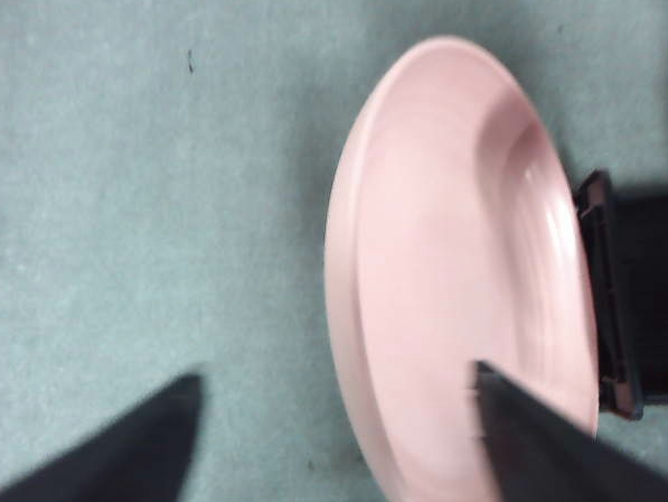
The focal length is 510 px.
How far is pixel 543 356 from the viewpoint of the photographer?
252 mm

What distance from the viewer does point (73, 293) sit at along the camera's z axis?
32.6cm

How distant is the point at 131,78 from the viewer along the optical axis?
0.345 metres

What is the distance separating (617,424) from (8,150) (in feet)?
1.359

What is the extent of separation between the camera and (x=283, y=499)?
0.289 meters

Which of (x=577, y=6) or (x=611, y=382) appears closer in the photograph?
(x=611, y=382)

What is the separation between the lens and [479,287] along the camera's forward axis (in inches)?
9.78

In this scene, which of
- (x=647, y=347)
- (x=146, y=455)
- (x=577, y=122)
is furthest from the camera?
(x=577, y=122)

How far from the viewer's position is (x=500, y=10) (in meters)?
0.317

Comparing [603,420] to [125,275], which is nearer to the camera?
[603,420]

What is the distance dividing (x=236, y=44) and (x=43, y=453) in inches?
11.22

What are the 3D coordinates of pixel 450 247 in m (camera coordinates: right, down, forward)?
(0.055, -0.002, 0.238)

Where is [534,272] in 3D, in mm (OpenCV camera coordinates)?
(102, 11, 259)

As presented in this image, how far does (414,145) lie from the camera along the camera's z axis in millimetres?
214

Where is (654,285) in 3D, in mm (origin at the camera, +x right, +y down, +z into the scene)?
(170, 18, 270)

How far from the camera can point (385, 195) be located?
20.3cm

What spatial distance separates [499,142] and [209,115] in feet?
0.610

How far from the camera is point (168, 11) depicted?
350 mm

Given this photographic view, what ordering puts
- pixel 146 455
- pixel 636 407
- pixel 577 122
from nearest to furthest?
pixel 146 455 < pixel 636 407 < pixel 577 122

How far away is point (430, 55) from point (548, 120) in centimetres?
14.0

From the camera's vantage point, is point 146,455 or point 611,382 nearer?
point 146,455

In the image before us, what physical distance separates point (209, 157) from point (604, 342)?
25.1cm

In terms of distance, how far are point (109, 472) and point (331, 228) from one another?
0.086 m
